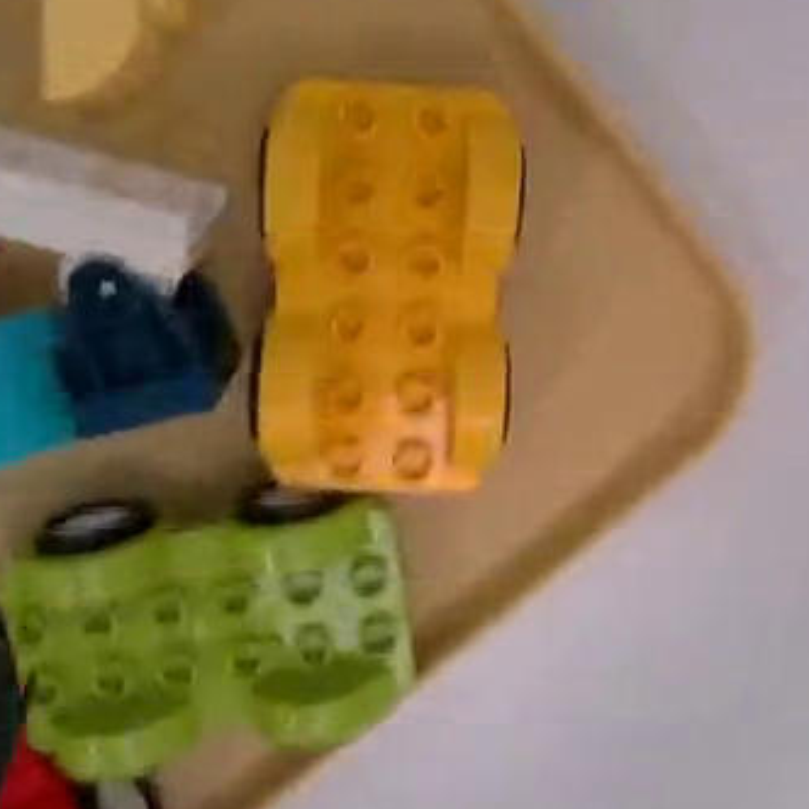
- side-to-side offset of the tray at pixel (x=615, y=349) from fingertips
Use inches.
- right by 1.4 inches
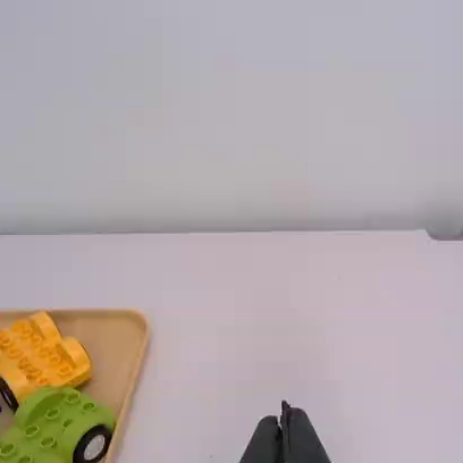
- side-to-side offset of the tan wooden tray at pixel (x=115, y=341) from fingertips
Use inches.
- left by 5.7 inches
